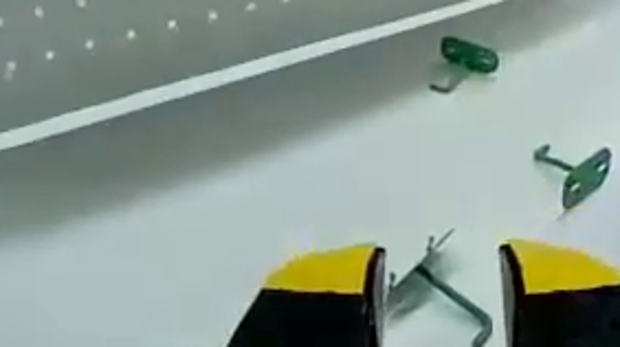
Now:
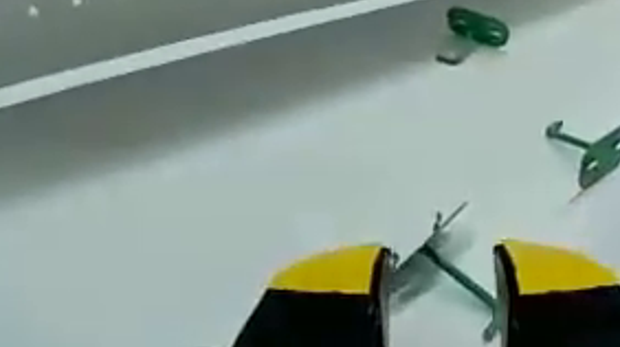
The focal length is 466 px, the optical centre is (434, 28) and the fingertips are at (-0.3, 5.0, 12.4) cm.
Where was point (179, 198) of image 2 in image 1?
[193, 229]
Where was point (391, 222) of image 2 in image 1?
[386, 236]
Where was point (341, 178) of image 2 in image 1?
[341, 205]
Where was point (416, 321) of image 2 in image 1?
[411, 334]
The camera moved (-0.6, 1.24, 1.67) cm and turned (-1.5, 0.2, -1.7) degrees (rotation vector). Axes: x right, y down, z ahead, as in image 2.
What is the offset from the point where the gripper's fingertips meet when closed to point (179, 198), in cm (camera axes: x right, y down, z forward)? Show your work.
Match in image 1: (193, 229)
Lens distortion: too large to triangulate
Depth by eye ≈ 16.0 cm
Right of the camera ≈ -10.4 cm
Down from the camera ≈ 7.0 cm
From the fingertips = (right, down, depth) − fingertips = (-10.4, 7.0, 16.0) − (-0.3, 5.0, 12.4) = (-10.1, 2.0, 3.6) cm
Between the fingers? no
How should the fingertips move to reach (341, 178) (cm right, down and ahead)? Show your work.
Match in image 1: (341, 205)
Lens distortion: too large to triangulate
Depth by eye ≈ 19.1 cm
Right of the camera ≈ -4.0 cm
Down from the camera ≈ 6.5 cm
From the fingertips = (right, down, depth) − fingertips = (-4.0, 6.5, 19.1) − (-0.3, 5.0, 12.4) = (-3.7, 1.5, 6.7) cm
Between the fingers? no
